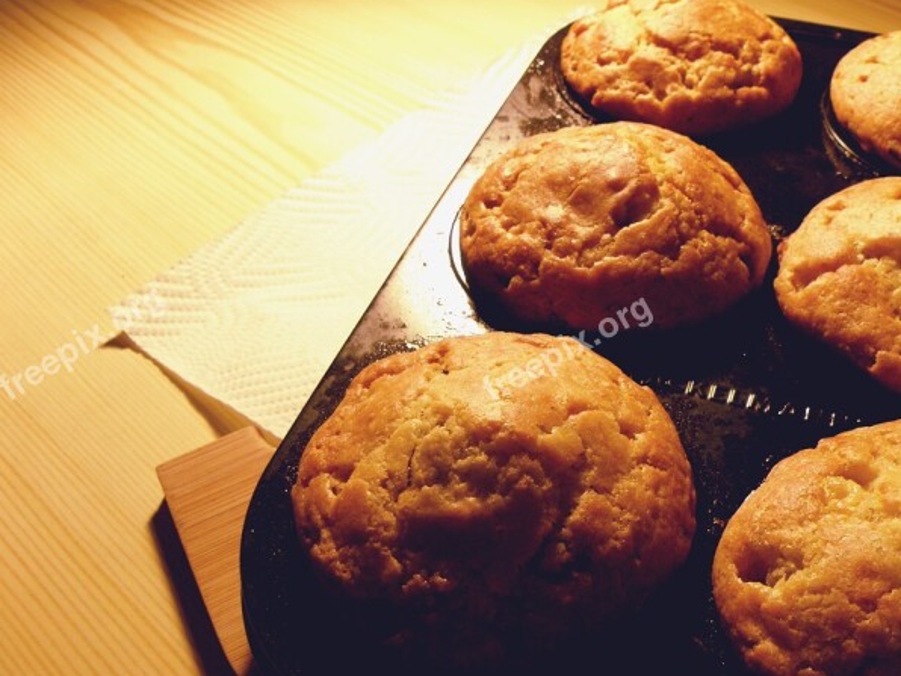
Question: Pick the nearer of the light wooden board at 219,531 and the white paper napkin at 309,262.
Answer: the light wooden board

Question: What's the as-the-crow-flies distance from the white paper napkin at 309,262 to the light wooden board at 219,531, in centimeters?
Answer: roughly 8.8 cm

